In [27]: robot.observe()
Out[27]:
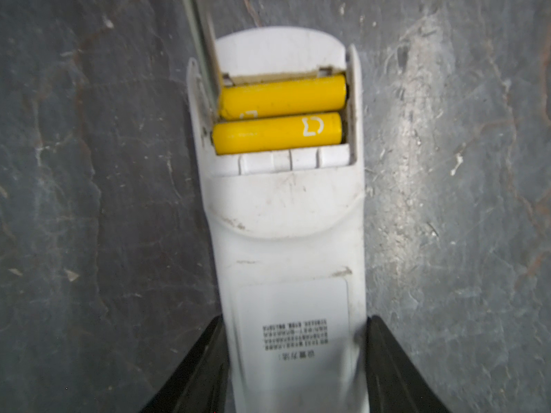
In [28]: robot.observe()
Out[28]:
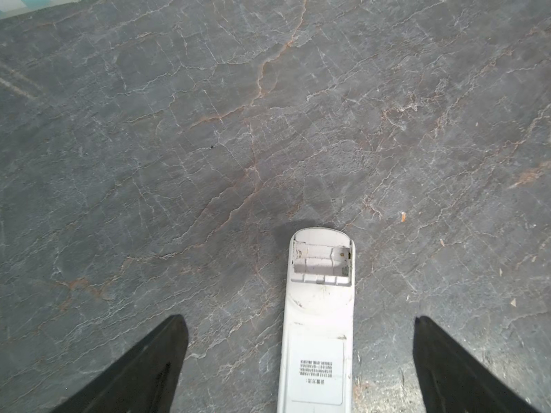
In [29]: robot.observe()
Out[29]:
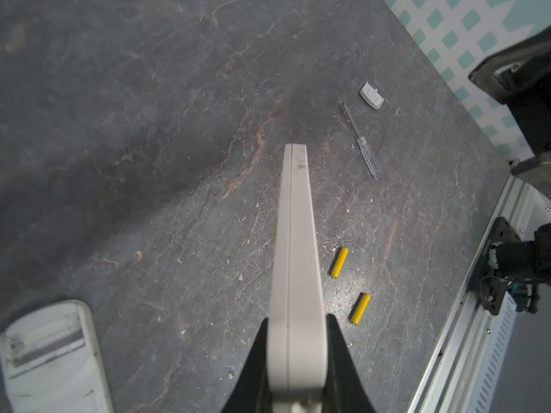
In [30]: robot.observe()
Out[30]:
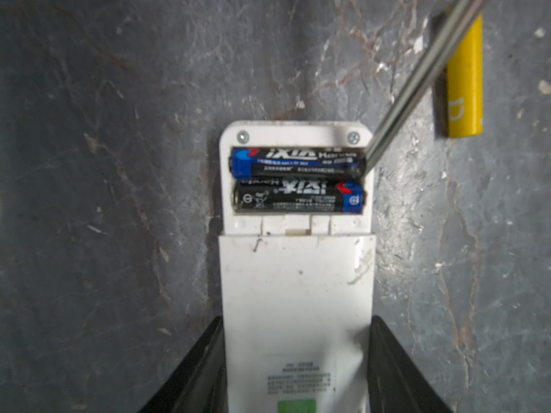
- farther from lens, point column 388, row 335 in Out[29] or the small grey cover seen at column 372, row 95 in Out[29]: small grey cover seen at column 372, row 95 in Out[29]
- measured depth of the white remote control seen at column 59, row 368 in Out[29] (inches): 8.6
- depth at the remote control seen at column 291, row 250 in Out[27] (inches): 3.1
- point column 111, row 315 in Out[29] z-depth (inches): 9.8
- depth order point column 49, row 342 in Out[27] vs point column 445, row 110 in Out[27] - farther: point column 49, row 342 in Out[27]
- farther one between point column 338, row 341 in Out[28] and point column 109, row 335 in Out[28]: point column 109, row 335 in Out[28]
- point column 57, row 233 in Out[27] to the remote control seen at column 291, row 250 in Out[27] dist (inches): 4.0
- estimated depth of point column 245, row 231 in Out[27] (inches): 3.1
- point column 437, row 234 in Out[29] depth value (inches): 15.7
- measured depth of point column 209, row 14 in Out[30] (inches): 3.2
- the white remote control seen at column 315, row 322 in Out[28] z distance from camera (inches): 7.2
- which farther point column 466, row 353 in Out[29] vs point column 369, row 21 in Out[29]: point column 369, row 21 in Out[29]
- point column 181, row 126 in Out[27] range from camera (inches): 3.8
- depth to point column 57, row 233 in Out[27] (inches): 4.3
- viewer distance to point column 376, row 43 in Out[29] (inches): 19.1
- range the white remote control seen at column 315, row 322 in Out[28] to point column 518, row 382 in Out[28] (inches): 6.7
